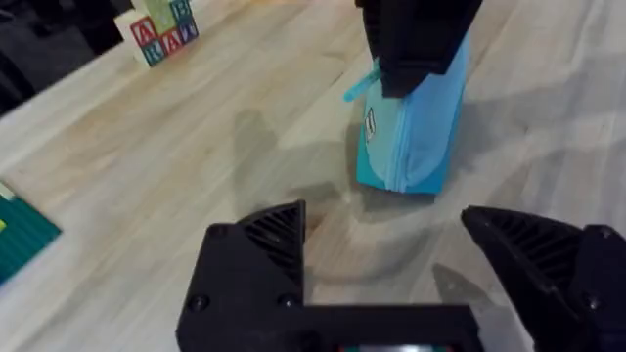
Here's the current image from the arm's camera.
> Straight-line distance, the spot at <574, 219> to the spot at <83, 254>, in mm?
They're about 416 millimeters apart.
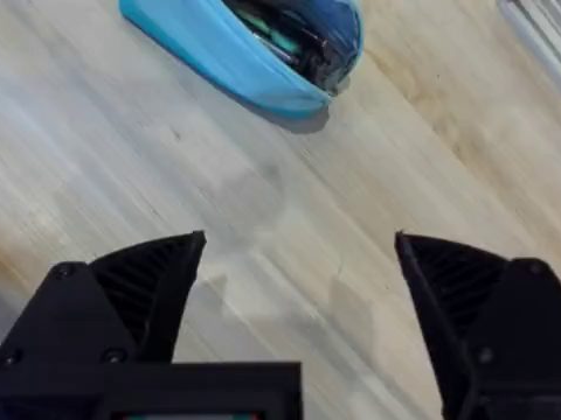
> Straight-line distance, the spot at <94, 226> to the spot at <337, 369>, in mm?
They're about 257 millimeters apart.
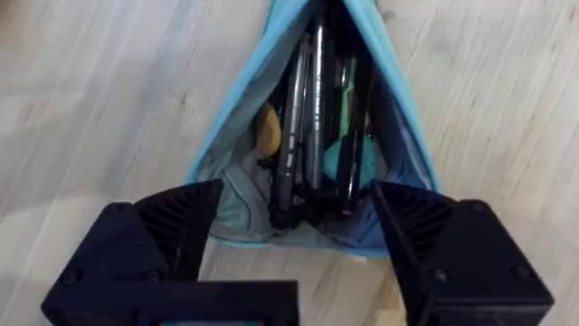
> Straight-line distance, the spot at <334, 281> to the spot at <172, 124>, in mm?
They're about 187 millimeters apart.
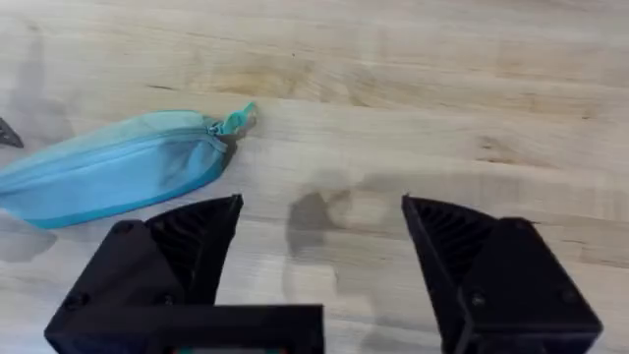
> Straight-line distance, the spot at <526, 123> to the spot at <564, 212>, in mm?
They're about 98 millimeters apart.
